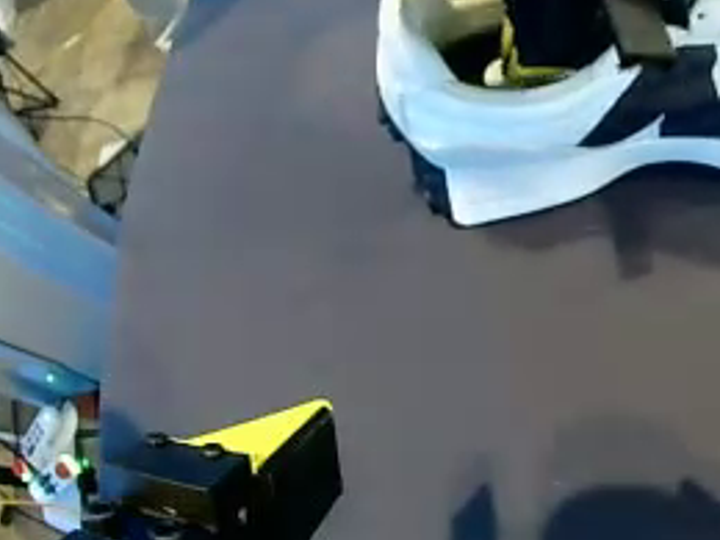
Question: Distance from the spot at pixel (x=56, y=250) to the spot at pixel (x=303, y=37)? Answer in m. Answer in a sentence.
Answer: The vector from the spot at pixel (x=303, y=37) to the spot at pixel (x=56, y=250) has a length of 0.443 metres.

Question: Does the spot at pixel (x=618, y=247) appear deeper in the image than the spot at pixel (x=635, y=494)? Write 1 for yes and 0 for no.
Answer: 1

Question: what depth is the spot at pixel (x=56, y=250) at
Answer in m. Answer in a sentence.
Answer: Looking through the camera, the spot at pixel (x=56, y=250) is about 0.648 metres away.

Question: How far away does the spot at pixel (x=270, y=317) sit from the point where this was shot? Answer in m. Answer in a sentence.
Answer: The spot at pixel (x=270, y=317) has a depth from the camera of 0.328 metres.

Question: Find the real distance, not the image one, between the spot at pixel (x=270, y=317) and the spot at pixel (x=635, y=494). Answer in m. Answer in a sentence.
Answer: Going straight from the spot at pixel (x=270, y=317) to the spot at pixel (x=635, y=494) covers 0.210 metres.

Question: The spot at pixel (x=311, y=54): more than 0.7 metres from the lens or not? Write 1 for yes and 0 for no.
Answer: 0

